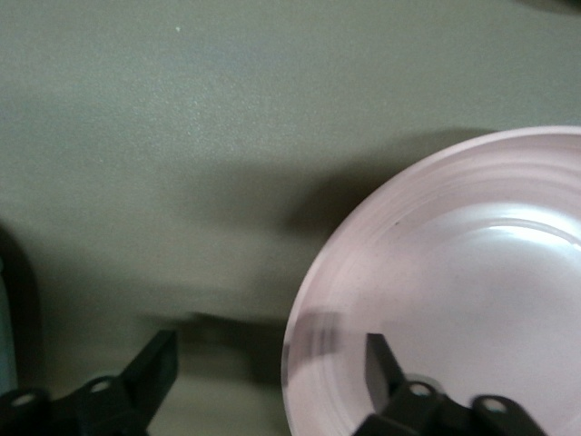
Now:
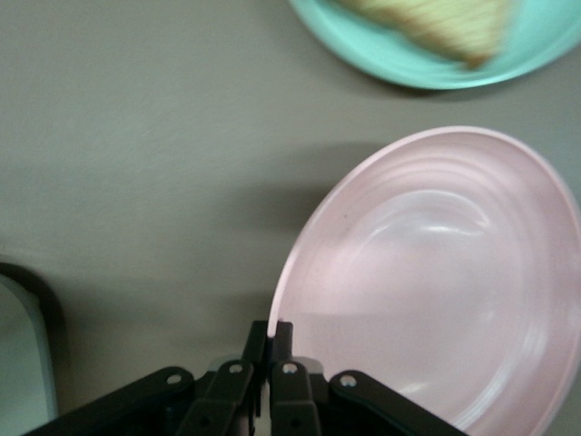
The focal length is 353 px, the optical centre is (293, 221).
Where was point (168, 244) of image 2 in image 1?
[203, 204]
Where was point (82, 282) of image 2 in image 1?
[69, 246]
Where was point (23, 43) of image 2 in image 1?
out of view
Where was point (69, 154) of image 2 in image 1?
[64, 46]
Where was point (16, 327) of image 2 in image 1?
out of view
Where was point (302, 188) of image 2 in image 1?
[419, 142]
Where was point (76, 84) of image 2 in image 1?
out of view
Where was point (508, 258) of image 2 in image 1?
out of view
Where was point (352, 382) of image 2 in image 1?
on the gripper
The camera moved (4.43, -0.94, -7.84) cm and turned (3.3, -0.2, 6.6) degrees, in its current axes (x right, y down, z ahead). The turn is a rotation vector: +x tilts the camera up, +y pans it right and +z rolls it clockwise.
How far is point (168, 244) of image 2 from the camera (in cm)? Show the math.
Same point in image 1: (203, 204)
Lens distortion: small
Without the rotation = (203, 204) rotated by (-3.3, 0.2, -6.6) degrees = (204, 235)
Disparity in x = 204 − 168 = 36 px
Pixels from centre = 204 − 293 = -89 px
Depth = (focal length × move right − pixels from centre × move ahead) / disparity = (353 × 4.43 − (-89) × (-7.84)) / 36 = (1563.79 − 697.76) / 36 = 866.03 / 36 = 24.1 cm
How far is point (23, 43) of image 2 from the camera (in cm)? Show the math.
Same point in image 1: out of view, so can't triangulate
Estimated depth ≈ 21.9 cm
